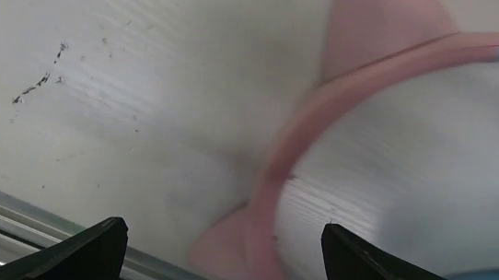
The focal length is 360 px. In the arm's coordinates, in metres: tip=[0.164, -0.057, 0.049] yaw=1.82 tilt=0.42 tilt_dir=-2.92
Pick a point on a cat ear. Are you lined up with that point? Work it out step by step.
Cat ear: at (387, 13)
Where the gripper would land: (224, 184)
Offset right in the image ≈ 0.067 m
Offset up in the image ≈ 0.080 m
Image right, in the arm's axes = (cos(yaw), sin(yaw)) = (cos(1.82), sin(1.82)) = (-0.247, 0.969)
Image up, in the arm's axes = (-sin(yaw), cos(yaw)) = (-0.969, -0.247)
Move = offset right * image right + offset up * image up = 0.067 * (-0.247, 0.969) + 0.080 * (-0.969, -0.247) = (-0.094, 0.045) m
Target = tip + move = (0.164, -0.057) + (-0.094, 0.045) = (0.070, -0.012) m
Length of the move = sqrt((-0.094)^2 + 0.045^2) = 0.104 m
Lined up (within 0.02 m)? 0.104 >= 0.02, so no
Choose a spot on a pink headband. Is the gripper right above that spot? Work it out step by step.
Pink headband: at (397, 36)
Where the gripper would land: (224, 184)
Offset right in the image ≈ 0.073 m
Offset up in the image ≈ 0.071 m
Image right, in the arm's axes = (cos(yaw), sin(yaw)) = (cos(1.82), sin(1.82)) = (-0.247, 0.969)
Image up, in the arm's axes = (-sin(yaw), cos(yaw)) = (-0.969, -0.247)
Move = offset right * image right + offset up * image up = 0.073 * (-0.247, 0.969) + 0.071 * (-0.969, -0.247) = (-0.087, 0.053) m
Target = tip + move = (0.164, -0.057) + (-0.087, 0.053) = (0.077, -0.004) m
Length of the move = sqrt((-0.087)^2 + 0.053^2) = 0.102 m
Lined up (within 0.02 m)? 0.102 >= 0.02, so no
